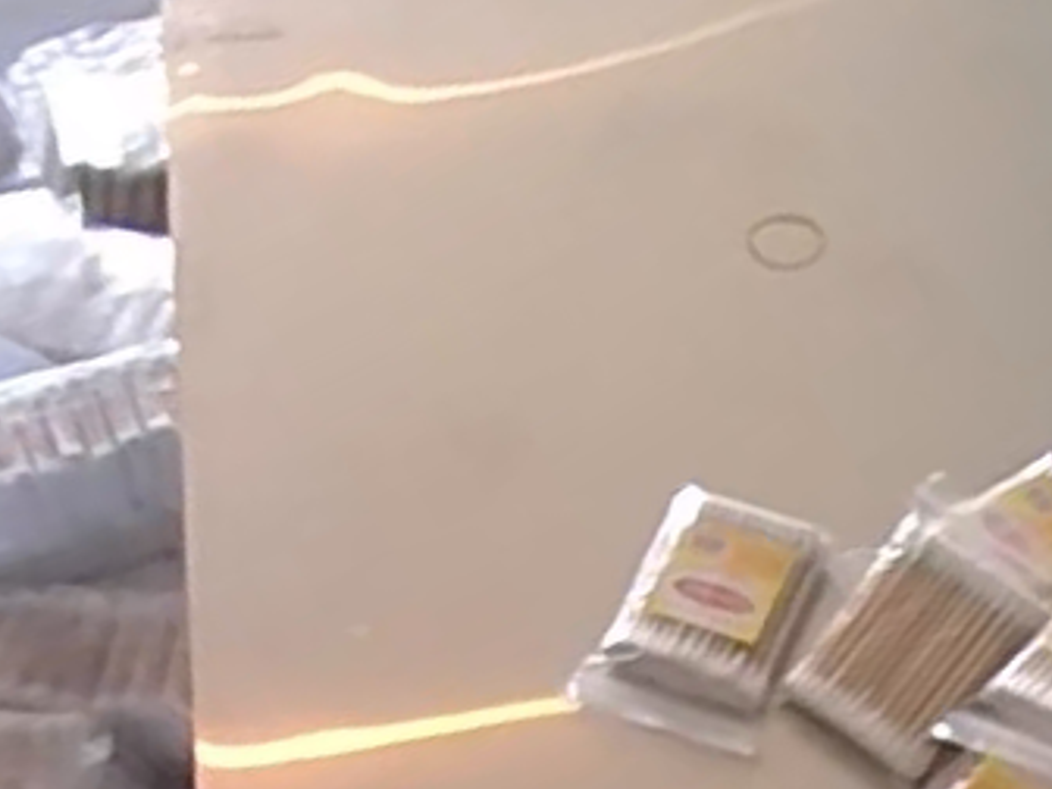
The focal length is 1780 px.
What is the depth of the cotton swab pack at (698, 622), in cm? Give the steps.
Opposite edges: (753, 505), (656, 732)
Physical span ≈ 8.4 cm
Apparent span = √((753 − 656)² + (732 − 505)²) = 247 px
Depth = focal length × physical span / apparent span = 1780 × 8.4 / 247 = 60.5 cm
